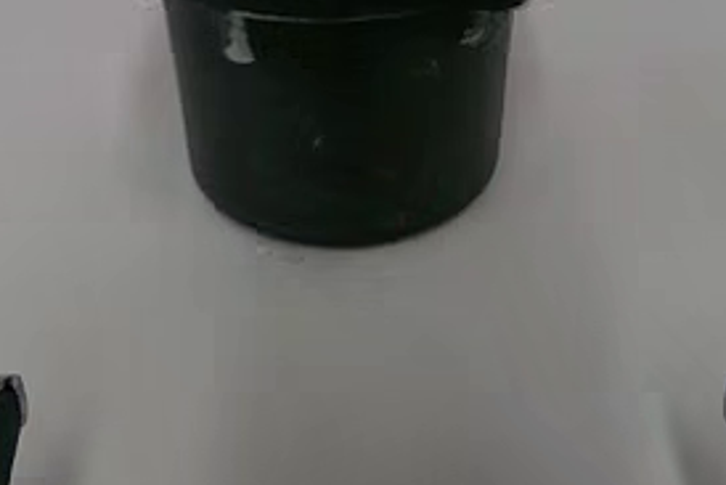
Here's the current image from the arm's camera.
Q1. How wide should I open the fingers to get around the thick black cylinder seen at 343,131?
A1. 0.043m

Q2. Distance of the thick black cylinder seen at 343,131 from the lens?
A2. 0.133m

